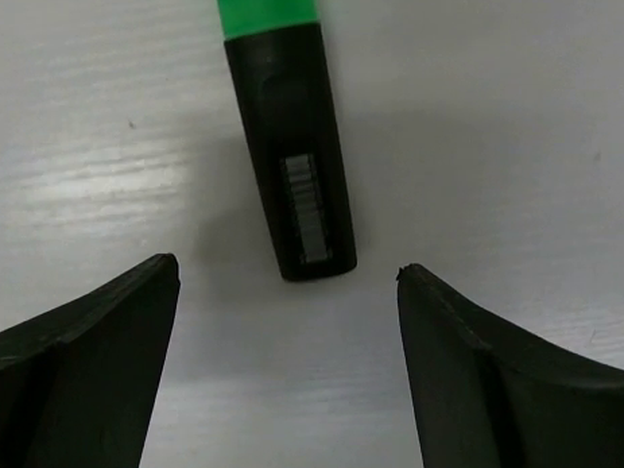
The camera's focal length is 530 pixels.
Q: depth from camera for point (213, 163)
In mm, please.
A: Roughly 163 mm.
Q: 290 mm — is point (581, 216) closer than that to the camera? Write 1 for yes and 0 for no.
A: 1
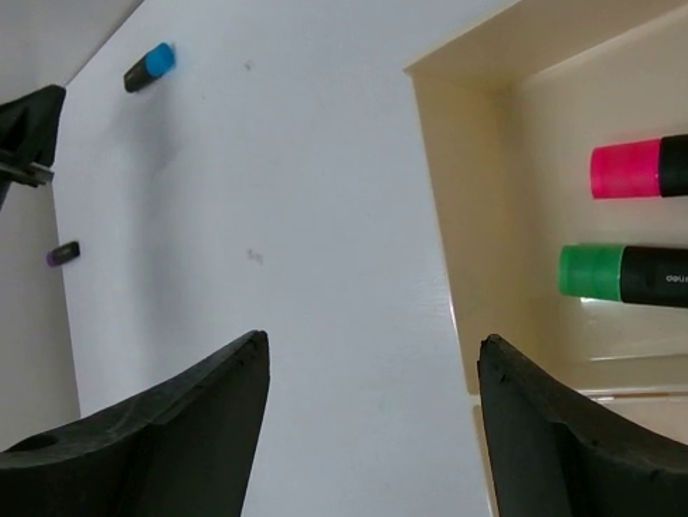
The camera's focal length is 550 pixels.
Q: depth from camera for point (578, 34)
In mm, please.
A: Roughly 254 mm.
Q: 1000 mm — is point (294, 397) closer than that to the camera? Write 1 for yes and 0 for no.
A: 1
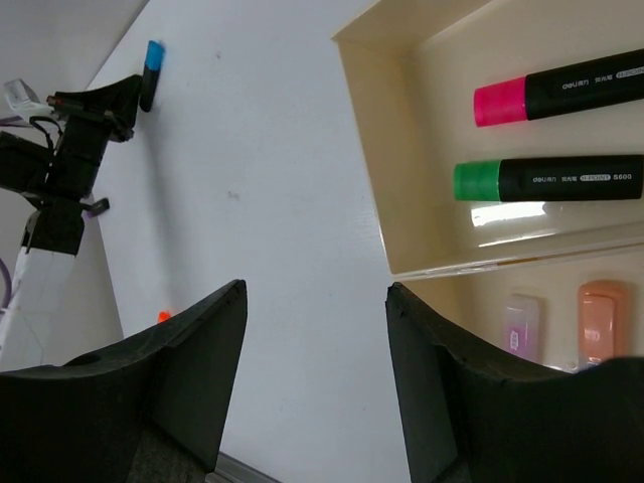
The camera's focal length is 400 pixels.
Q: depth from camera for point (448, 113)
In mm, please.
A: Roughly 284 mm.
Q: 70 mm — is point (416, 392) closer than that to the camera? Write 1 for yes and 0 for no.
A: 0
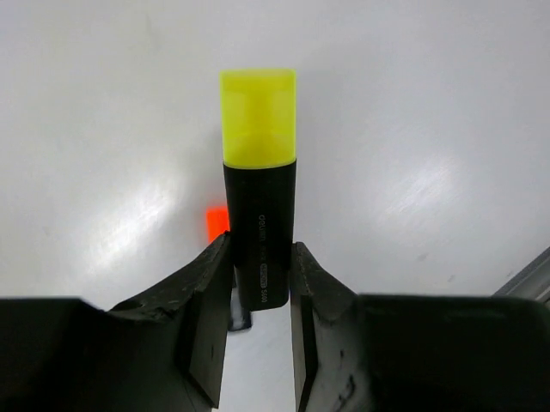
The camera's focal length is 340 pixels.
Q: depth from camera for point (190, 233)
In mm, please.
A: Roughly 276 mm.
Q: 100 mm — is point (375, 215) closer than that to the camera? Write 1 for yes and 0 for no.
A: 0
